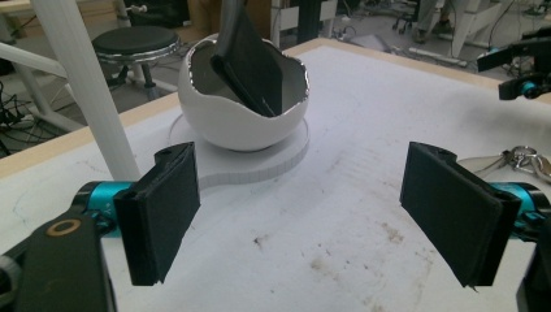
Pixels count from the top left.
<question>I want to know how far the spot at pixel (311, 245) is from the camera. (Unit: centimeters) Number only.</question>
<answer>23.3</answer>
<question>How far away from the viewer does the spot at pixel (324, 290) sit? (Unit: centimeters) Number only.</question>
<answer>20.3</answer>
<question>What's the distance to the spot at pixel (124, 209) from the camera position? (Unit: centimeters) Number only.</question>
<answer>6.8</answer>
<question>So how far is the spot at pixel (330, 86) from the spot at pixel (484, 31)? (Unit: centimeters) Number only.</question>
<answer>302.0</answer>
